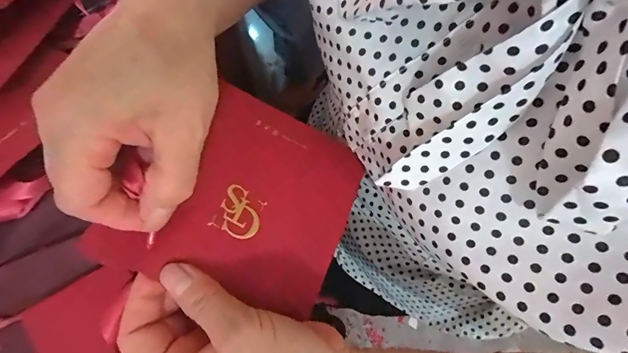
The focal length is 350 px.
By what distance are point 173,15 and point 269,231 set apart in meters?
0.122

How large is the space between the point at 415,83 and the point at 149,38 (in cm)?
12.1

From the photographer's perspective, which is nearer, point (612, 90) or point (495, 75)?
point (612, 90)

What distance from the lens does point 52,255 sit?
23.9 cm

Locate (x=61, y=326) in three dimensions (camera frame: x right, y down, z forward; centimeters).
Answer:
(-16.5, 9.9, 22.9)

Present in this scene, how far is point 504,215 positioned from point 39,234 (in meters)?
0.302

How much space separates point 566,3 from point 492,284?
11.1 centimetres

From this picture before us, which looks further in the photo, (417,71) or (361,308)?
(361,308)

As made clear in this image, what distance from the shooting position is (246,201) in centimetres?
20.9

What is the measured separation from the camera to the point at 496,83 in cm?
13.8

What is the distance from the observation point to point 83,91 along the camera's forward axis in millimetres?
136

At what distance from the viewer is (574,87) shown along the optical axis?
0.398ft

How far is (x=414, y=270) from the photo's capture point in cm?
34.7

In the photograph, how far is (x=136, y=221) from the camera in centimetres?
17.0

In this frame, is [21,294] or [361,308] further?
[361,308]

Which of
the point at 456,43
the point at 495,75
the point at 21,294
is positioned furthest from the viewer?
the point at 21,294

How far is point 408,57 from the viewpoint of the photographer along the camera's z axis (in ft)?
0.569

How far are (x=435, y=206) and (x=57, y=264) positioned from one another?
0.818 ft

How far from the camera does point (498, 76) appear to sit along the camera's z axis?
13.5 centimetres

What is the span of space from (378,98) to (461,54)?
0.142 ft

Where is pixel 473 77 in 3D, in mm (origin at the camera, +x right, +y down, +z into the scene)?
(65, -40, 141)

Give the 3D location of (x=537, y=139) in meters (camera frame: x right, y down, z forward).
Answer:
(0.090, -0.015, 0.141)

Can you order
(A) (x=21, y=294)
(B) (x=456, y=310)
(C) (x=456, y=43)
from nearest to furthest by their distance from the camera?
(C) (x=456, y=43), (A) (x=21, y=294), (B) (x=456, y=310)
